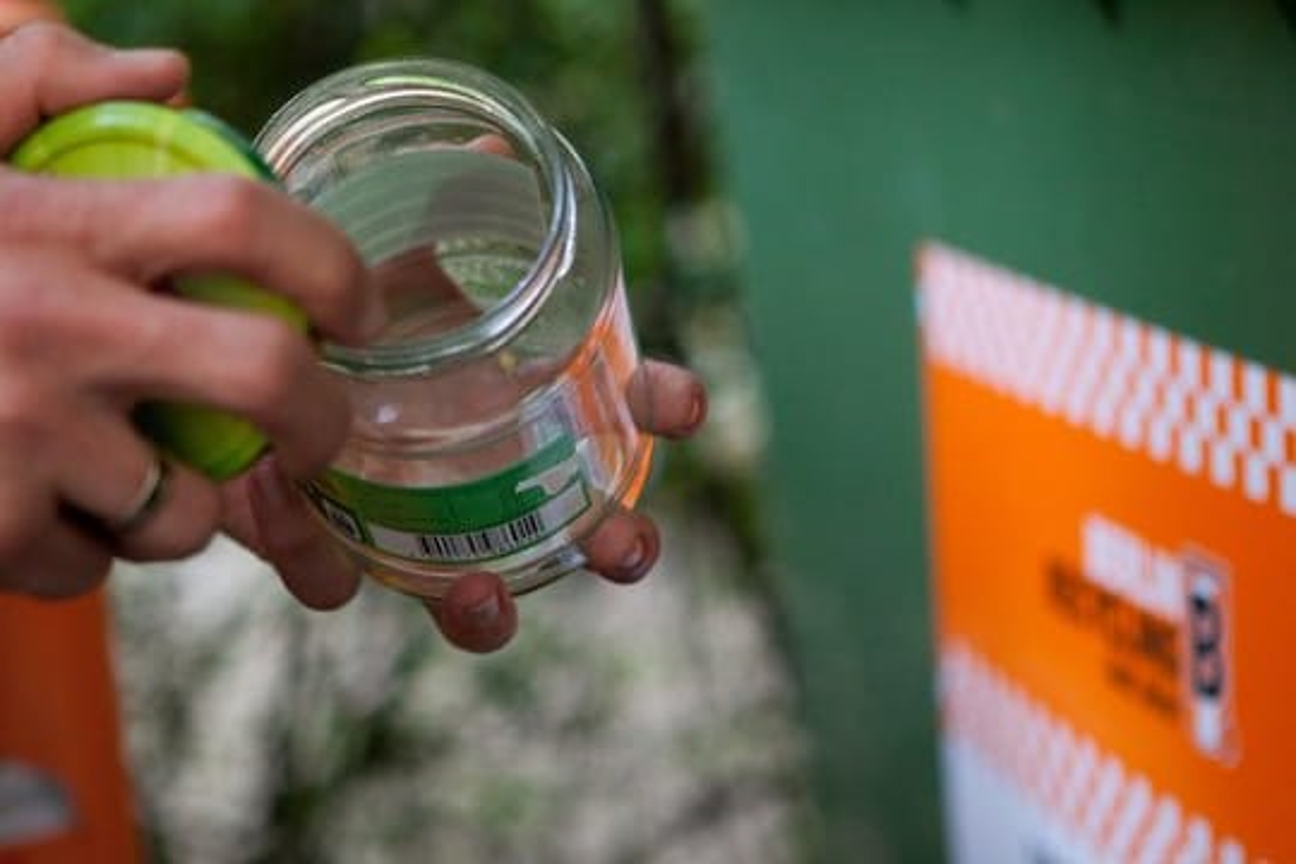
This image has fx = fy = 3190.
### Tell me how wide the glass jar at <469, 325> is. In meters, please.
It's about 0.064 m across.

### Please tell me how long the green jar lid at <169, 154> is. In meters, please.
Maybe 0.072 m.

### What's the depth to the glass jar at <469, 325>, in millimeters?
It's about 652 mm away.

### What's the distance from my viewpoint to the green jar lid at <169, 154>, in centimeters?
Close to 59.0 cm.

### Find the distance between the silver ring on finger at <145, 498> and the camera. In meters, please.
It's about 0.579 m away.

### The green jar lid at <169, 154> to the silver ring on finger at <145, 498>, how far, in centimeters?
6.4 cm

